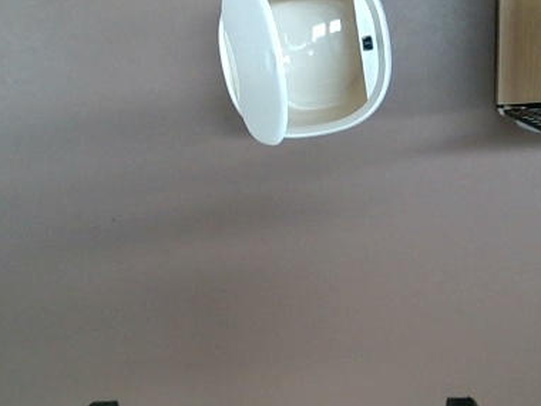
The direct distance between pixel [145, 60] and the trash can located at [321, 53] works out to 18.1 centimetres.
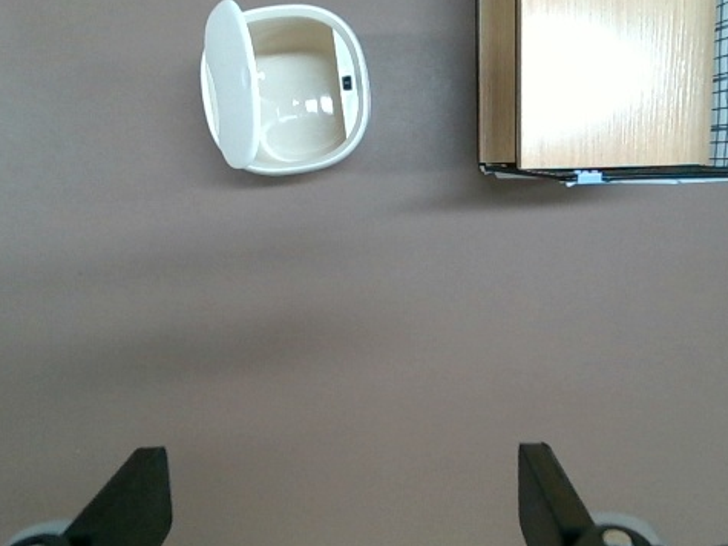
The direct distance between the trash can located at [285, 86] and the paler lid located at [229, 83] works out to 14.6 centimetres.
